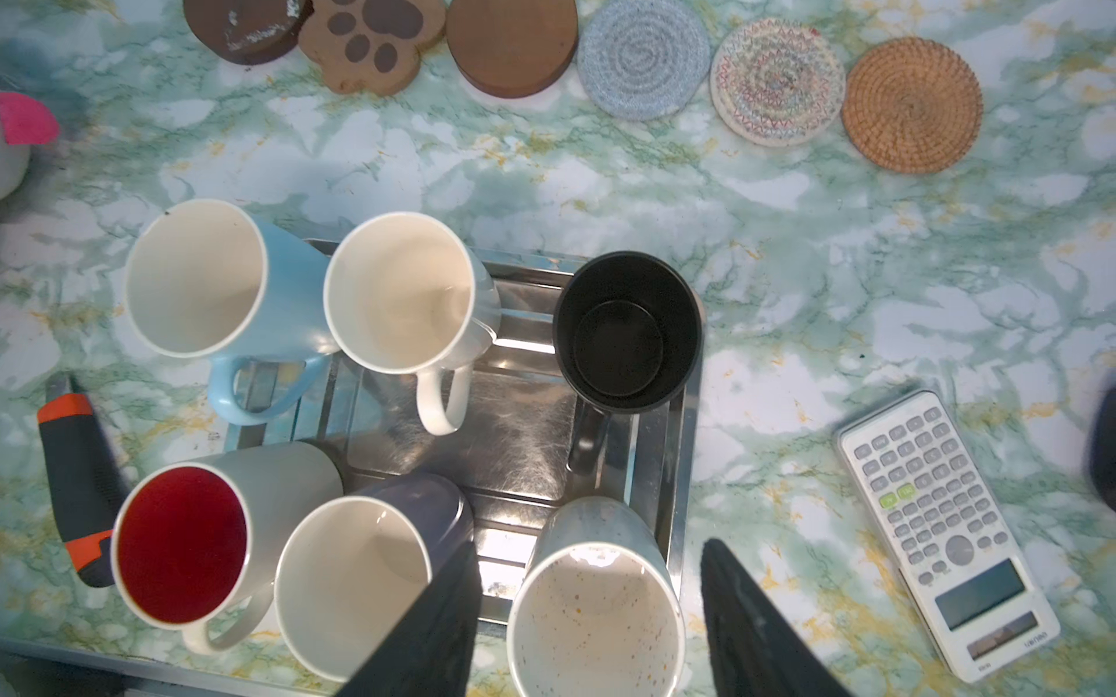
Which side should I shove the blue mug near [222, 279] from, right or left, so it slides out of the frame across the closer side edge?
right

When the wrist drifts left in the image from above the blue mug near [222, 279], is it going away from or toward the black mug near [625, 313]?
away from

